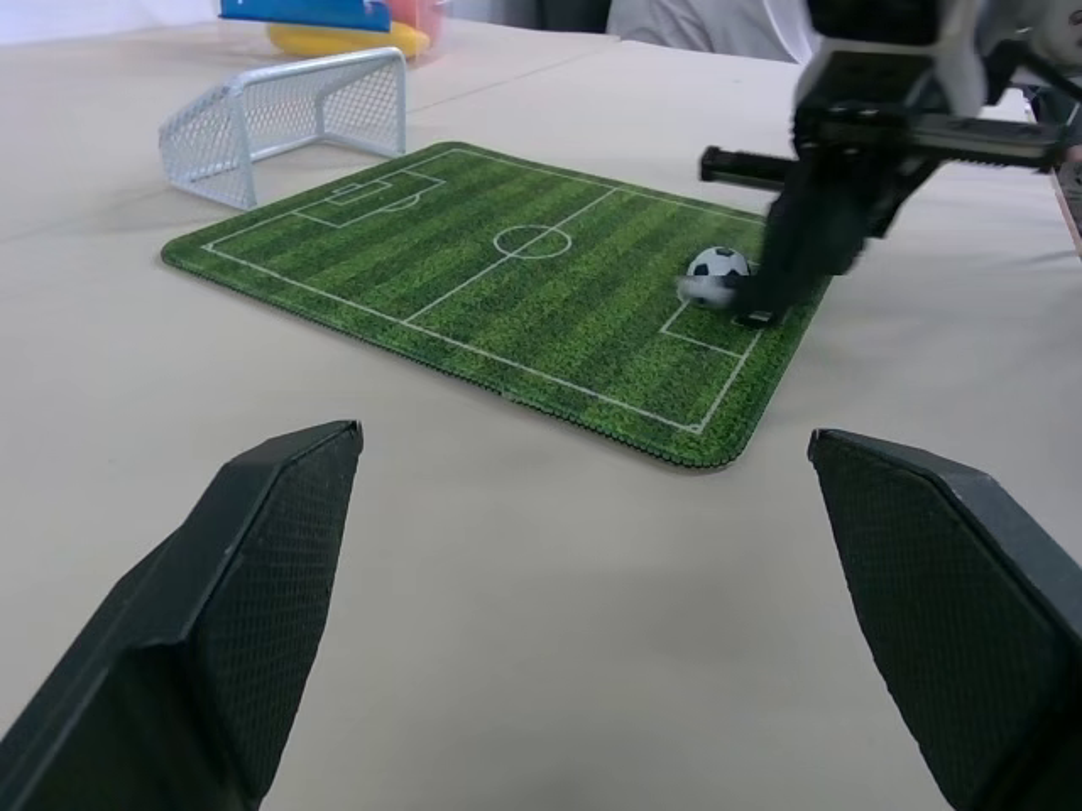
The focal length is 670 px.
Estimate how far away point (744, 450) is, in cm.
18.6
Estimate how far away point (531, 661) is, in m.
0.127
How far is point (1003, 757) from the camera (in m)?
0.062
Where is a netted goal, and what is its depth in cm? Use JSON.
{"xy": [288, 117], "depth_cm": 35.0}
